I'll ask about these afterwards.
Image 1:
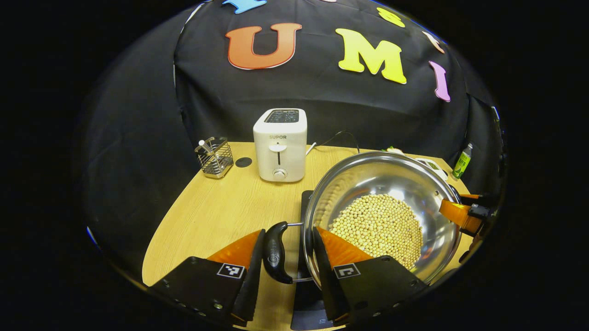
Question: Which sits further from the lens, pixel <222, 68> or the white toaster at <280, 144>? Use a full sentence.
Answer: Of the white toaster at <280, 144> and pixel <222, 68>, the one farther from the camera is pixel <222, 68>.

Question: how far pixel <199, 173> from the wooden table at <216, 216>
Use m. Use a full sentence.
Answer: Measured in 3D, the distance from pixel <199, 173> to the wooden table at <216, 216> is 0.184 metres.

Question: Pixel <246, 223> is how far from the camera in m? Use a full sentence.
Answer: The camera sees pixel <246, 223> at a depth of 0.252 metres.

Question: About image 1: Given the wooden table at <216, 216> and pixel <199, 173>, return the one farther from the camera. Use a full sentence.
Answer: In terms of distance to the camera, between the wooden table at <216, 216> and pixel <199, 173> the larger belongs to pixel <199, 173>.

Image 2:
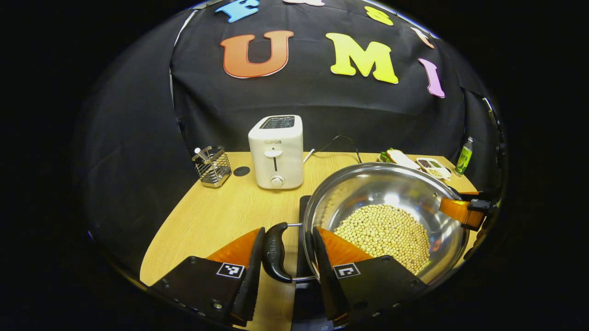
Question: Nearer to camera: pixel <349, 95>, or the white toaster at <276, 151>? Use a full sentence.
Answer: Between pixel <349, 95> and the white toaster at <276, 151>, the lens is nearest to the white toaster at <276, 151>.

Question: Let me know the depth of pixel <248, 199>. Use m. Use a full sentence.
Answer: Measured from the camera, pixel <248, 199> is 0.314 metres away.

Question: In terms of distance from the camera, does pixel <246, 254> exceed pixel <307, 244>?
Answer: no

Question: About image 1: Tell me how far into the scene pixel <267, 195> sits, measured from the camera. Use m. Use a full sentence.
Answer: Pixel <267, 195> appears at a camera distance of 0.321 metres.

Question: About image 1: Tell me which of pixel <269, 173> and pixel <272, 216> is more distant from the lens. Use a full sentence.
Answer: As for pixel <269, 173> and pixel <272, 216>, the farther away is pixel <269, 173>.

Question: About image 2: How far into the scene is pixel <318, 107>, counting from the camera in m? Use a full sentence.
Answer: Pixel <318, 107> lies at roughly 0.526 metres from the camera.

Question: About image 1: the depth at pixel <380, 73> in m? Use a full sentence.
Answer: From the lens, pixel <380, 73> is about 0.417 metres away.

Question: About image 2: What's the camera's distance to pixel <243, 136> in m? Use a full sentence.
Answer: The distance between the lens and pixel <243, 136> is 0.571 metres.

